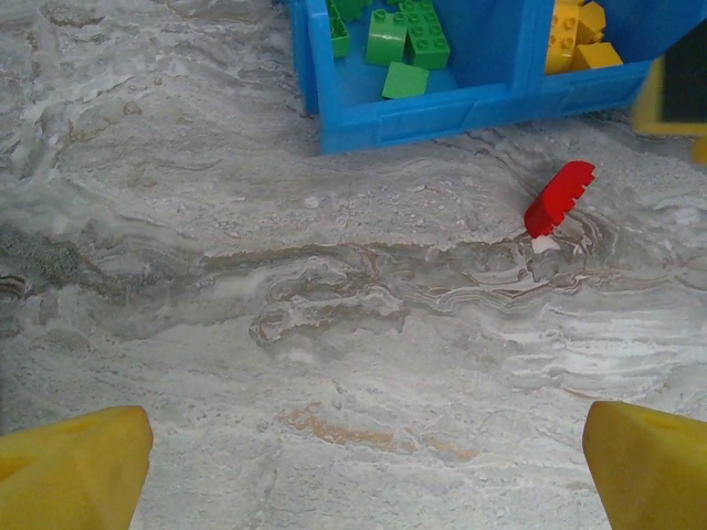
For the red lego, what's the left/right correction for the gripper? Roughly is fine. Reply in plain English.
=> I need to move sideways to line up with the red lego, and the move is 14 centimeters right.
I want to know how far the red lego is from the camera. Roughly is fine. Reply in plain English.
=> Looking through the camera, the red lego is about 31 centimeters away.
